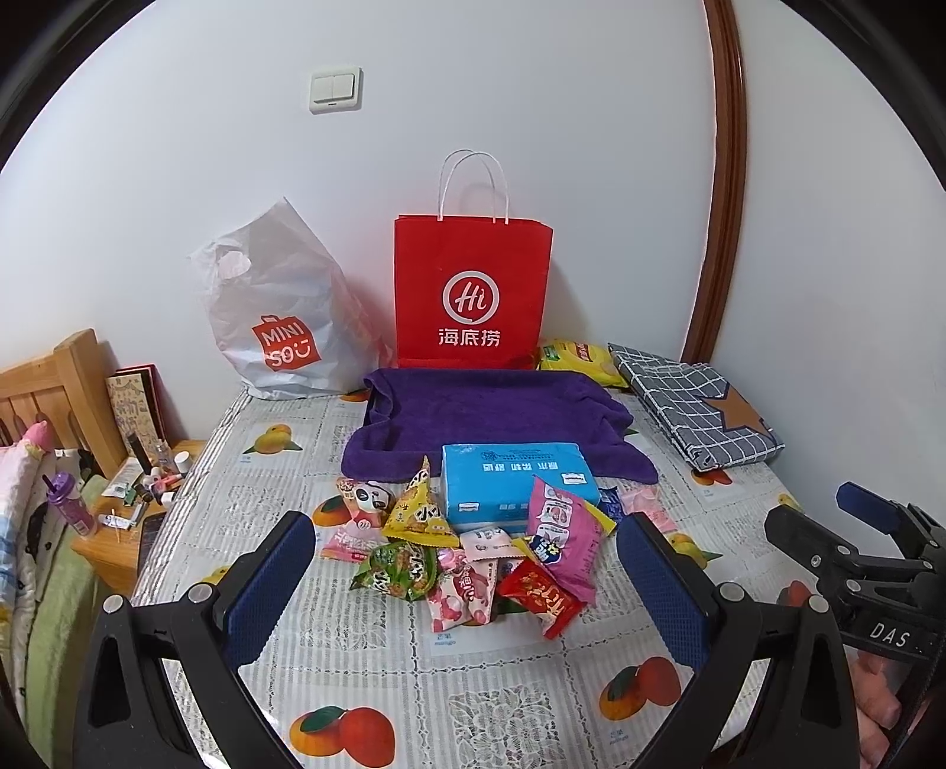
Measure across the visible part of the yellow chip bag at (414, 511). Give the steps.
Actual size ≈ 5.1 cm
Edge pixels: (385, 523), (437, 503)
Apparent size = √((437 − 385)² + (523 − 503)²) = 56 px
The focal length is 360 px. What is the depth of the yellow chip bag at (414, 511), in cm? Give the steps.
Distance = focal length × actual size / apparent size = 360 × 5.1 / 56 = 32.8 cm
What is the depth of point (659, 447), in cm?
50.2
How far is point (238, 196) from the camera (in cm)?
47.1
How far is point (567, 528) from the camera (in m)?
0.297
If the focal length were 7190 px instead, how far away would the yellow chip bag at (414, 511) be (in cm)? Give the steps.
Distance = focal length × actual size / apparent size = 7190 × 5.1 / 56 = 654.8 cm
